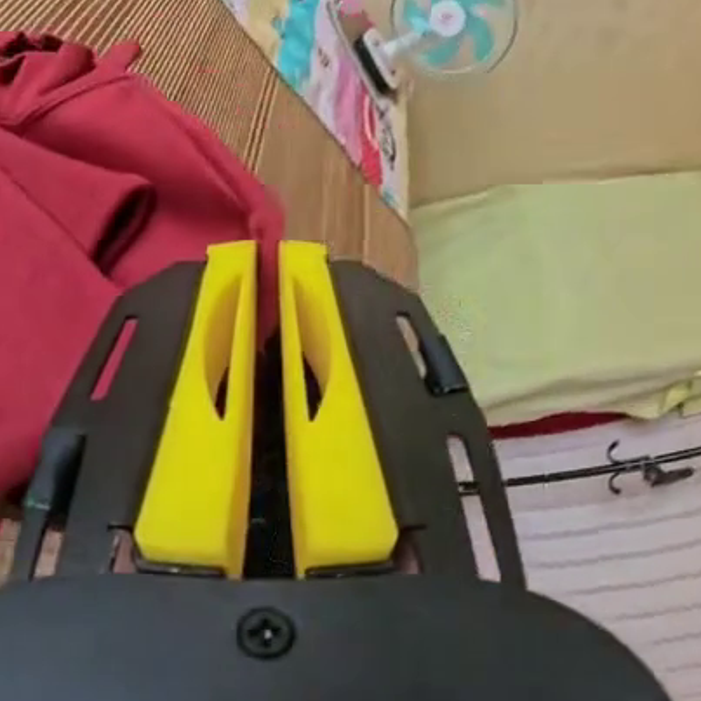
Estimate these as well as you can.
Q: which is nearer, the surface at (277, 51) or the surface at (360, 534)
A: That would be the surface at (360, 534).
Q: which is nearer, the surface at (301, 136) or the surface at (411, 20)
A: That would be the surface at (301, 136).
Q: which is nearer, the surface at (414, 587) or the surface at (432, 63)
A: That would be the surface at (414, 587).
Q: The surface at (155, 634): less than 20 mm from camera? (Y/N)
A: N
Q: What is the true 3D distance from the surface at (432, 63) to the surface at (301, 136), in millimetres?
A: Around 836 mm.
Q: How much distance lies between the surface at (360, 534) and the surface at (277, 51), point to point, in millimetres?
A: approx 1213 mm
